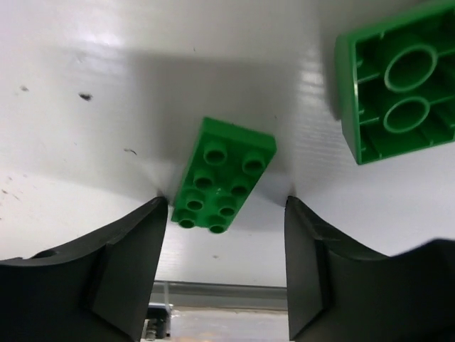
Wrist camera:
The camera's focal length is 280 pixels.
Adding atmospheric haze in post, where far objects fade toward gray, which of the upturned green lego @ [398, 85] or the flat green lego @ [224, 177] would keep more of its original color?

The upturned green lego

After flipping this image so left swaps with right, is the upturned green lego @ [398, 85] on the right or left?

Left

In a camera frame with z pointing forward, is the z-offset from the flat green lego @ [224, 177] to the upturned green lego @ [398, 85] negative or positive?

Negative

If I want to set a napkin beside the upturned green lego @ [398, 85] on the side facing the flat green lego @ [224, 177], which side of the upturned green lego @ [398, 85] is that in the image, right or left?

Left

